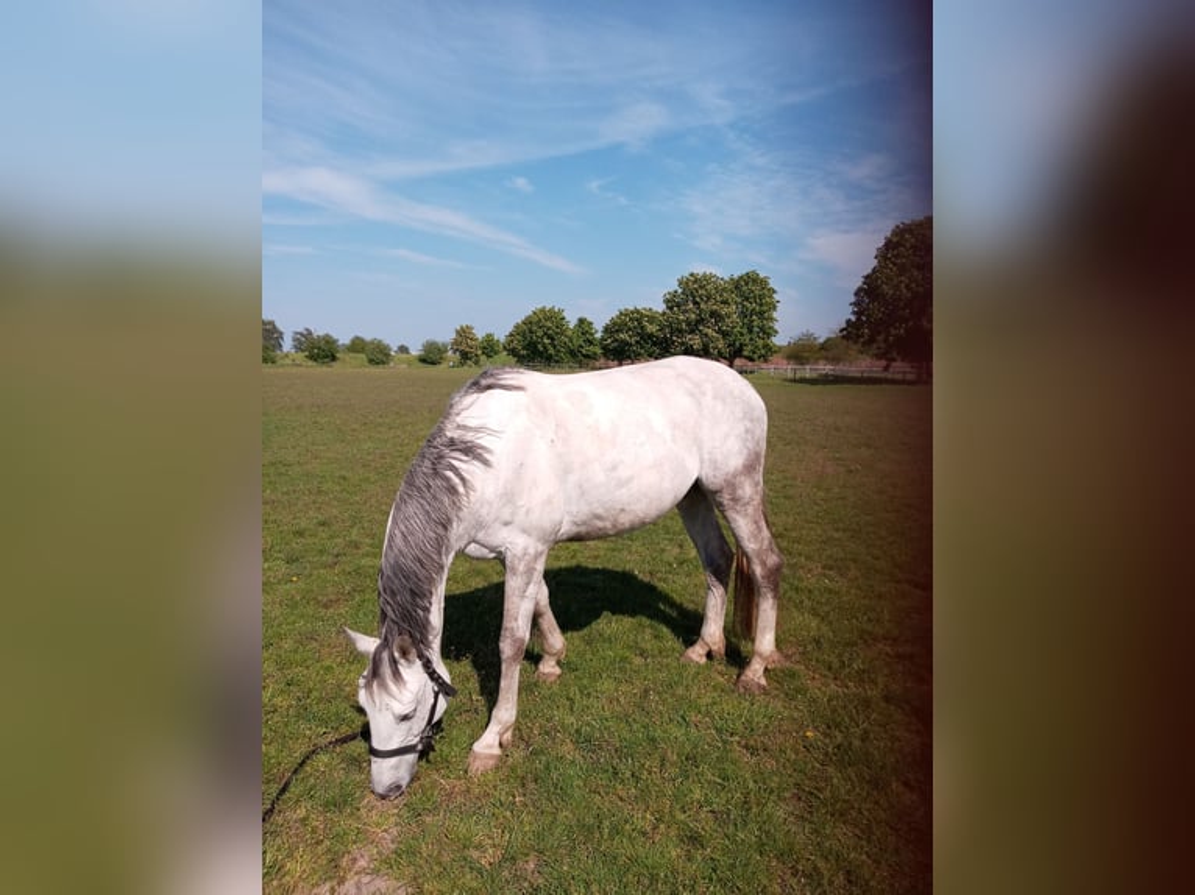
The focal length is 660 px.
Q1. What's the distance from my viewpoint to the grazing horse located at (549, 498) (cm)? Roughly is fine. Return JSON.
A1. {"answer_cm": 270}

